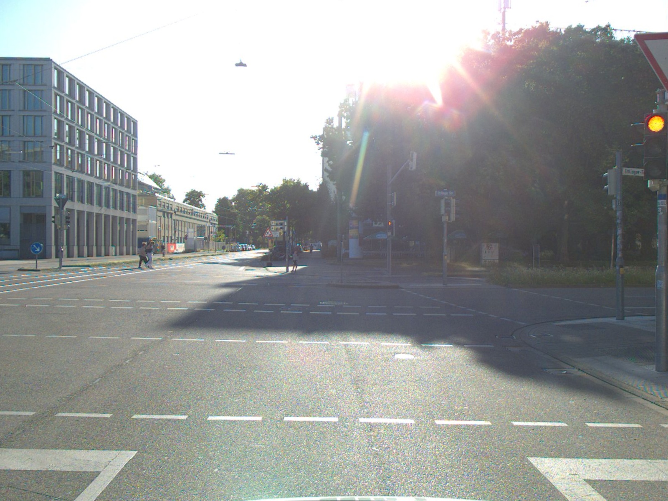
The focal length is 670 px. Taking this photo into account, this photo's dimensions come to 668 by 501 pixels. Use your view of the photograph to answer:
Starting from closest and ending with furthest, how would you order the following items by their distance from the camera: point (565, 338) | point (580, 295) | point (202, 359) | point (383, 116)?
point (202, 359) < point (565, 338) < point (580, 295) < point (383, 116)

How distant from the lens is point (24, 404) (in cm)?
656

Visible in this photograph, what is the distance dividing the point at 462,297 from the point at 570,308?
367cm

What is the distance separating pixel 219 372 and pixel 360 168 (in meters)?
38.6

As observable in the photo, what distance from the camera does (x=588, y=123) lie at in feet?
142

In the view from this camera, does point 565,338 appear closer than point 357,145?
Yes

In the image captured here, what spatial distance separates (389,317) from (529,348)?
185 inches

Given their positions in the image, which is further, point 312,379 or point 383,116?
point 383,116

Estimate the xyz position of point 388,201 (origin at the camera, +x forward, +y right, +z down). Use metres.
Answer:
(40.65, 3.30, -2.81)

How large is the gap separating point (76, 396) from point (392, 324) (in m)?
8.08

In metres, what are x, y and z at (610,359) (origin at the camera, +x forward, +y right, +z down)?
(9.69, 3.98, 1.49)

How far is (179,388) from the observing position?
7.45 meters

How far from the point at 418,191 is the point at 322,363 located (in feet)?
116

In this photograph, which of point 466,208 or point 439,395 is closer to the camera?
point 439,395

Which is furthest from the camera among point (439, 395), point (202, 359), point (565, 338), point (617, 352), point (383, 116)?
point (383, 116)

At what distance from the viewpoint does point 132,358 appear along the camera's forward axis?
30.6 ft

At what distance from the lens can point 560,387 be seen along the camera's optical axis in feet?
26.1

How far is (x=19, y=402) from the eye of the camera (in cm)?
665

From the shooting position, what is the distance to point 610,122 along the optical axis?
49.2 meters

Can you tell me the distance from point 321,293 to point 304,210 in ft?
173

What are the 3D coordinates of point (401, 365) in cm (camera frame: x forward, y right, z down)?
(934, 93, 151)

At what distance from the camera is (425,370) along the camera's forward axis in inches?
351

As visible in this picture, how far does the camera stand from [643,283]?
955 inches
